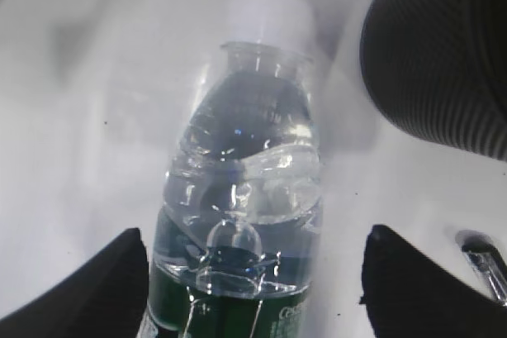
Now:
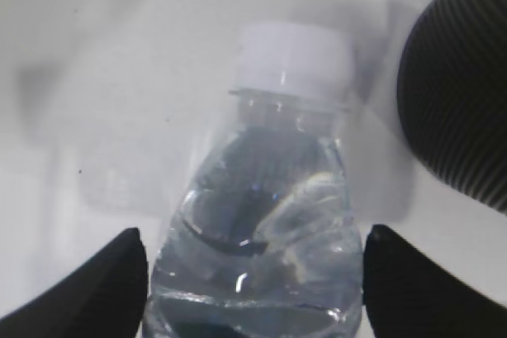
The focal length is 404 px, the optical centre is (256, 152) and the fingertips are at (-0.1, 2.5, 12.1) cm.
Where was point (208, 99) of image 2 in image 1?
[203, 53]
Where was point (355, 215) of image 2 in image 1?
[322, 146]
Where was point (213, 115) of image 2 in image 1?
[208, 66]
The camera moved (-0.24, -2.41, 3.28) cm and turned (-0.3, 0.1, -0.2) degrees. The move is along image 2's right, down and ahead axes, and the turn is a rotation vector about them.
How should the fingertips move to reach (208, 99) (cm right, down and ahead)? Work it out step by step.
In image 1: (203, 53)
Lens distortion: small
With the camera's turn undone = (203, 53) rotated by (0.3, -0.1, 0.2) degrees = (203, 51)
Shift in y = 51 − 99 = -48 px
Pixels from centre = 51 − 152 = -101 px
Depth = (focal length × move down − pixels from centre × move ahead) ÷ shift = (404 × (-2.41) − (-101) × 3.28) ÷ (-48) = (-973.64 − (-331.28)) ÷ (-48) = -642.36 ÷ (-48) = 13.4 cm
Right of the camera = (x − centre x) × depth ÷ focal length = (208 − 256) × 13.4 ÷ 404 = -1.6 cm
Down from the camera = (y − centre y) × depth ÷ focal length = (99 − 152) × 13.4 ÷ 404 = -1.8 cm
Offset = (right, down, depth) − fingertips = (-1.6, -1.8, 13.4) − (-0.1, 2.5, 12.1) = (-1.5, -4.3, 1.3) cm
Between the fingers? no
